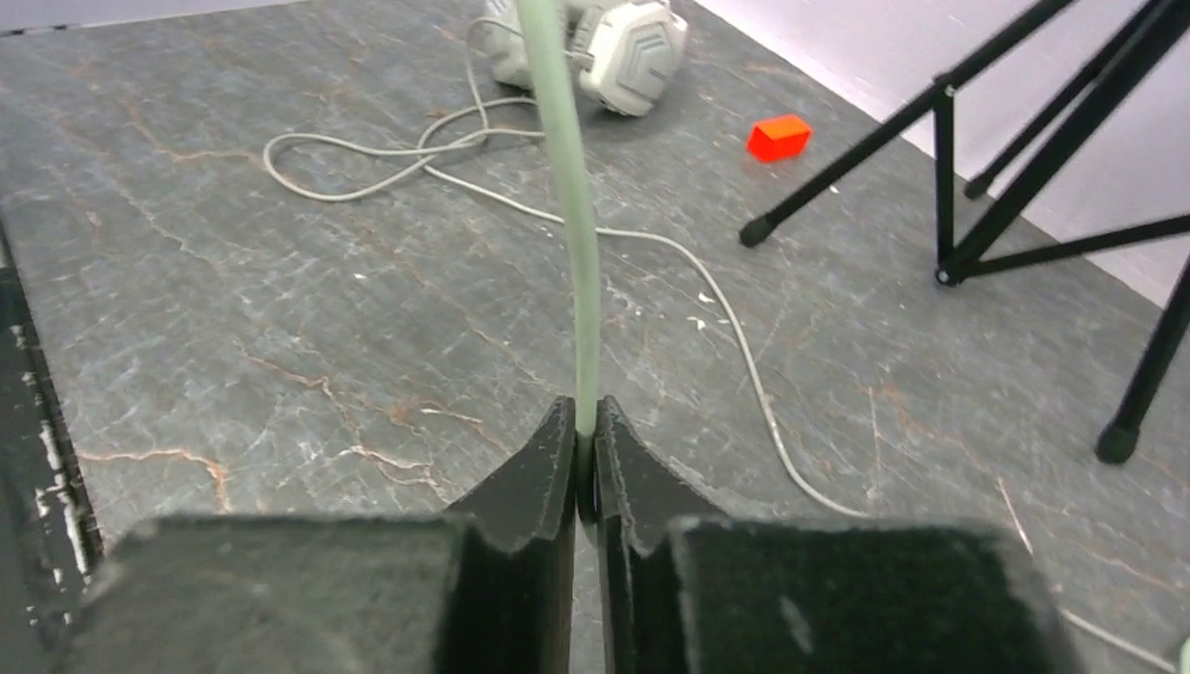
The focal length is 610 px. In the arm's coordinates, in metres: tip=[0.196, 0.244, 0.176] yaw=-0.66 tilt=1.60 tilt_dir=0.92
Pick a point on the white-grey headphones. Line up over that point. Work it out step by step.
White-grey headphones: pixel (626, 48)
Where the gripper would land: (530, 613)
Offset right in the picture ≈ 0.041 m
Offset up in the picture ≈ 0.393 m
Picture right, in the arm's axes = (cos(yaw), sin(yaw)) = (cos(-0.66), sin(-0.66)) = (0.790, -0.613)
Picture up, in the arm's axes = (-sin(yaw), cos(yaw)) = (0.613, 0.790)
Move = offset right * picture right + offset up * picture up = 0.041 * (0.790, -0.613) + 0.393 * (0.613, 0.790) = (0.273, 0.285) m
Goal = tip + move = (0.196, 0.244) + (0.273, 0.285) = (0.469, 0.529) m
Length of the move = sqrt(0.273^2 + 0.285^2) = 0.395 m
Lined up already (within 0.02 m)? 0.395 >= 0.02, so no
